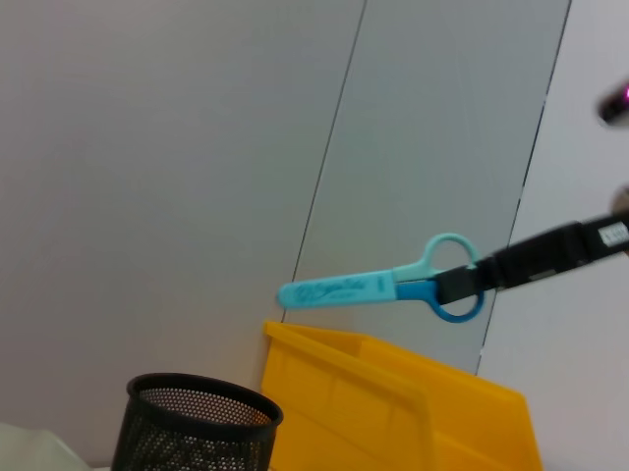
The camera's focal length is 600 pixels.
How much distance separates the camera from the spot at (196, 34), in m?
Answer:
Approx. 0.448 meters
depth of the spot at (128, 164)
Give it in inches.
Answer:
Approx. 16.8 inches
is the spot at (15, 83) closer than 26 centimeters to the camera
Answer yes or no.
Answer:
No
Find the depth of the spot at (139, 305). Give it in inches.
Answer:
Approx. 17.8 inches
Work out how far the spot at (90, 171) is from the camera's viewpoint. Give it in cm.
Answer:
Approx. 41.0 centimeters
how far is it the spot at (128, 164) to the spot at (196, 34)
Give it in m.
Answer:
Approx. 0.110 meters
